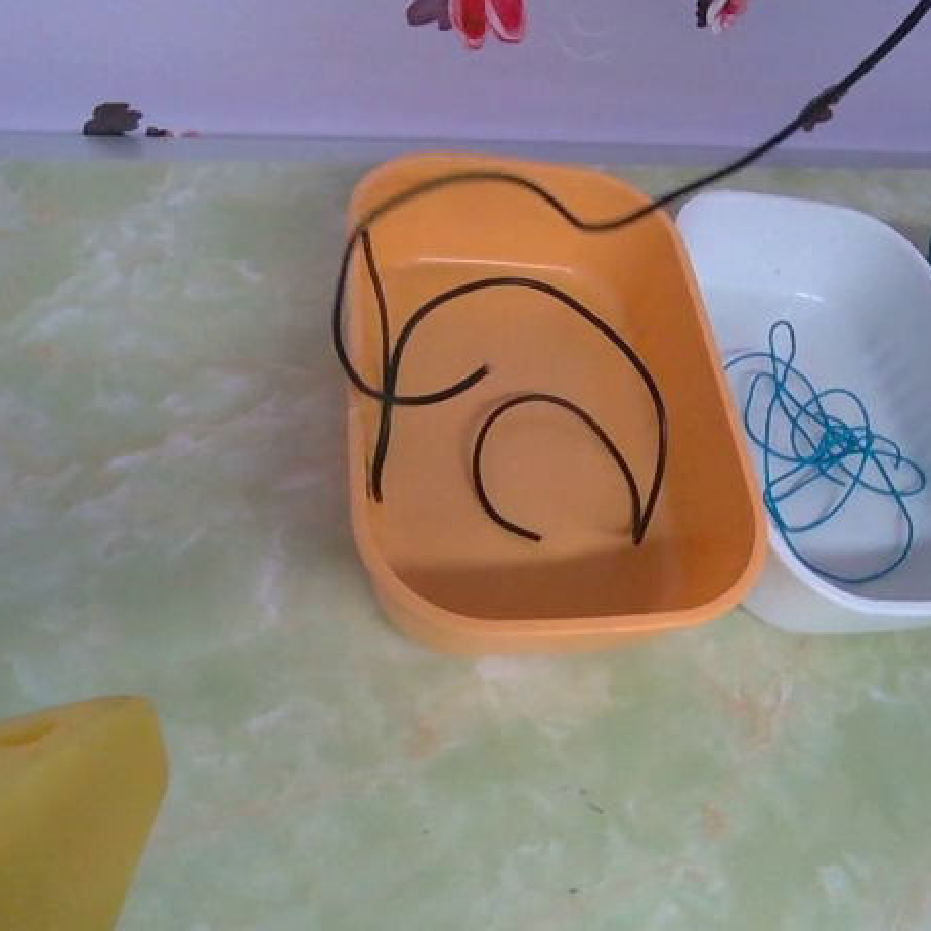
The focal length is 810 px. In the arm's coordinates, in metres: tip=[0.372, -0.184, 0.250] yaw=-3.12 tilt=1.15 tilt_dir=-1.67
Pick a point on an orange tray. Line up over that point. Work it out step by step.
Orange tray: pixel (461, 584)
Going straight down, the gripper lands at: (373, 897)
Gap right in the picture: about 0.020 m
Gap up in the picture: about 0.118 m
Picture right, in the arm's axes = (cos(yaw), sin(yaw)) = (cos(-3.12), sin(-3.12)) = (-1.000, -0.022)
Picture up, in the arm's axes = (-sin(yaw), cos(yaw)) = (0.022, -1.000)
Move = gap right * picture right + gap up * picture up = 0.020 * (-1.000, -0.022) + 0.118 * (0.022, -1.000) = (-0.017, -0.118) m
Target = tip + move = (0.372, -0.184) + (-0.017, -0.118) = (0.355, -0.302) m
Distance to move = sqrt((-0.017)^2 + (-0.118)^2) = 0.119 m
Lined up before the move (within 0.02 m)? 0.119 >= 0.02, so no
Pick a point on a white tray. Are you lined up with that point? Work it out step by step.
White tray: pixel (821, 267)
Going straight down, the gripper lands at: (373, 897)
Gap right in the picture: about 0.216 m
Gap up in the picture: about 0.344 m
Picture right, in the arm's axes = (cos(yaw), sin(yaw)) = (cos(-3.12), sin(-3.12)) = (-1.000, -0.022)
Picture up, in the arm's axes = (-sin(yaw), cos(yaw)) = (0.022, -1.000)
Move = gap right * picture right + gap up * picture up = 0.216 * (-1.000, -0.022) + 0.344 * (0.022, -1.000) = (-0.208, -0.349) m
Target = tip + move = (0.372, -0.184) + (-0.208, -0.349) = (0.164, -0.533) m
Distance to move = sqrt((-0.208)^2 + (-0.349)^2) = 0.406 m
Lined up (within 0.02 m)? 0.406 >= 0.02, so no
